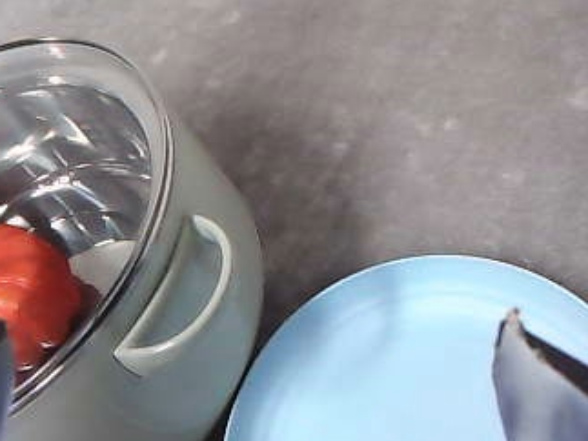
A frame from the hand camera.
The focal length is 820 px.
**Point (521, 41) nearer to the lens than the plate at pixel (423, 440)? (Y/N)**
N

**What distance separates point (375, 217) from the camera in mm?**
478 millimeters

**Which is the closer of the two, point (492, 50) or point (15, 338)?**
point (15, 338)

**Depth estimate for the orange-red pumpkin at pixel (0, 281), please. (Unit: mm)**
407 millimeters

